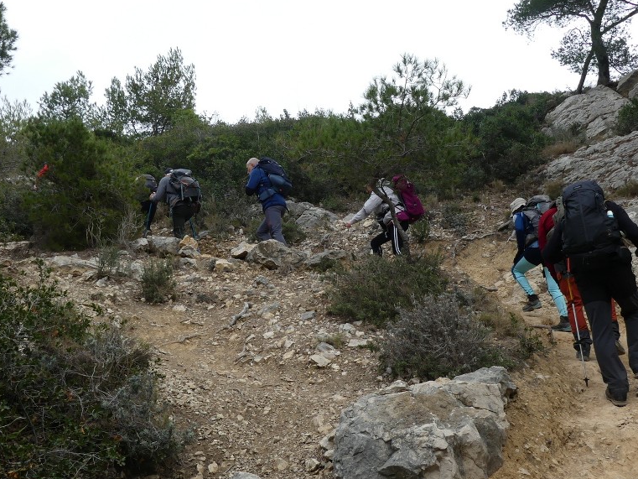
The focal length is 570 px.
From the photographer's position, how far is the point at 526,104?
2057 cm

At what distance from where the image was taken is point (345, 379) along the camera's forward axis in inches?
207

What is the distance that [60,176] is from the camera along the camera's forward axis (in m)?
9.57

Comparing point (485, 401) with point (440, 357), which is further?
point (440, 357)

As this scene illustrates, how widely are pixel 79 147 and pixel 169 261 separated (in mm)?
2895

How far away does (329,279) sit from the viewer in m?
7.79

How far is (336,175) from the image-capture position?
30.3ft

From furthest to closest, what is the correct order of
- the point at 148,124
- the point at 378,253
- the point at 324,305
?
the point at 148,124, the point at 378,253, the point at 324,305

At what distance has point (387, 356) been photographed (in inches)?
206

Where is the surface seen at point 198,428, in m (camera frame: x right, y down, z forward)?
(-0.89, 1.39, 4.24)

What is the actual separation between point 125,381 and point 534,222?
16.4 feet

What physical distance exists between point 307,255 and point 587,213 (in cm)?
554

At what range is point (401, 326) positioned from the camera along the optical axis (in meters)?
5.31

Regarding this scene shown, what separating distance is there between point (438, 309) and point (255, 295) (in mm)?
3382

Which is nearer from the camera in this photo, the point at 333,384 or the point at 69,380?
the point at 69,380

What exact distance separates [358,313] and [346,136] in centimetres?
313

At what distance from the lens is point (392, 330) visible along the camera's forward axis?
17.6 feet

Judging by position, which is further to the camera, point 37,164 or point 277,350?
point 37,164

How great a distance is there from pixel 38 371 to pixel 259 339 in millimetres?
3052

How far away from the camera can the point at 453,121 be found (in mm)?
9730

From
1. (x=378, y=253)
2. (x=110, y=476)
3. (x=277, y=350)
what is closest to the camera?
(x=110, y=476)

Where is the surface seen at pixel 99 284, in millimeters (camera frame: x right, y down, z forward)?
(-2894, 600, 7685)

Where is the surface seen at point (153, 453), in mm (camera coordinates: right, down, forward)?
(-1022, 1327, 3581)
